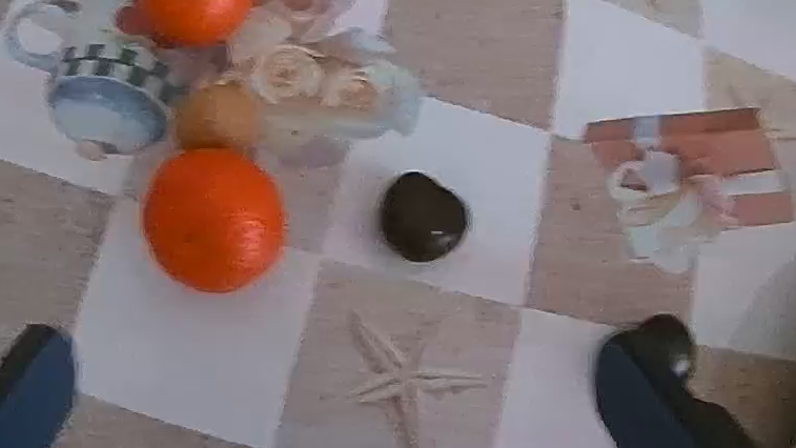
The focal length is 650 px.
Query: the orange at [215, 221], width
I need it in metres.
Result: 0.038 metres
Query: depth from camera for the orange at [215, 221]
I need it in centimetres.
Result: 16.5 centimetres
